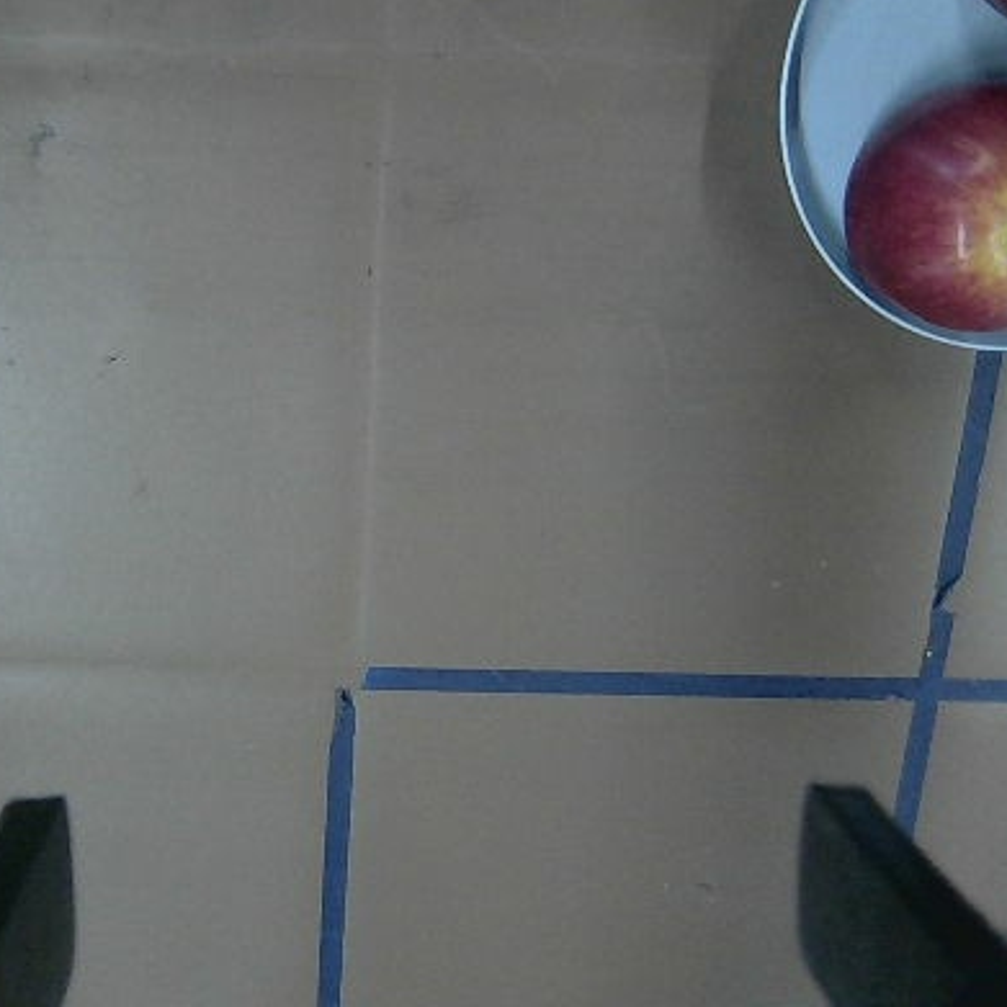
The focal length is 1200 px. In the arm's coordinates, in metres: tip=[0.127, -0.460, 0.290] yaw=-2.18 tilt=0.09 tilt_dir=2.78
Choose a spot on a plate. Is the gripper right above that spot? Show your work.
Plate: at (892, 27)
Spot straight below the gripper: (359, 398)
Offset right in the picture ~ 0.186 m
Offset up in the picture ~ 0.128 m
Picture right, in the arm's axes = (cos(yaw), sin(yaw)) = (cos(-2.18), sin(-2.18)) = (-0.572, -0.820)
Picture up, in the arm's axes = (-sin(yaw), cos(yaw)) = (0.820, -0.572)
Move = offset right * picture right + offset up * picture up = 0.186 * (-0.572, -0.820) + 0.128 * (0.820, -0.572) = (-0.001, -0.226) m
Target = tip + move = (0.127, -0.460) + (-0.001, -0.226) = (0.126, -0.686) m
Length of the move = sqrt((-0.001)**2 + (-0.226)**2) = 0.226 m
Lined up (within 0.02 m)? 0.226 >= 0.02, so no
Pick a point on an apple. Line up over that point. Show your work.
Apple: at (979, 222)
Spot straight below the gripper: (359, 398)
Offset right in the picture ~ 0.189 m
Offset up in the picture ~ 0.063 m
Picture right, in the arm's axes = (cos(yaw), sin(yaw)) = (cos(-2.18), sin(-2.18)) = (-0.572, -0.820)
Picture up, in the arm's axes = (-sin(yaw), cos(yaw)) = (0.820, -0.572)
Move = offset right * picture right + offset up * picture up = 0.189 * (-0.572, -0.820) + 0.063 * (0.820, -0.572) = (-0.056, -0.191) m
Target = tip + move = (0.127, -0.460) + (-0.056, -0.191) = (0.071, -0.651) m
Length of the move = sqrt((-0.056)**2 + (-0.191)**2) = 0.199 m
Lined up to begin with (within 0.02 m)? 0.199 >= 0.02, so no
